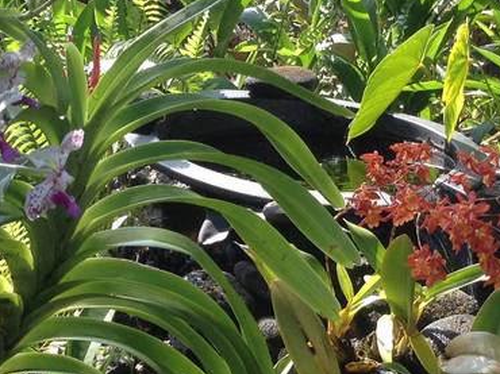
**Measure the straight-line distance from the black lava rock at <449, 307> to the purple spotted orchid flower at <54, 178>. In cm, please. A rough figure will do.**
92 cm

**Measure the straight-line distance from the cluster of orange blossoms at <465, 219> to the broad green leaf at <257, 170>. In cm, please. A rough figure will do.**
31 cm

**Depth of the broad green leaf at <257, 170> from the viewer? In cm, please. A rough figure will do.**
176 cm

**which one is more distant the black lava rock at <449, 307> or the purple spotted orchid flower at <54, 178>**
The black lava rock

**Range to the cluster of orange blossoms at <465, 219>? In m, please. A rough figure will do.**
1.95 m

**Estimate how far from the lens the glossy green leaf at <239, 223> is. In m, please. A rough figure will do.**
1.79 m

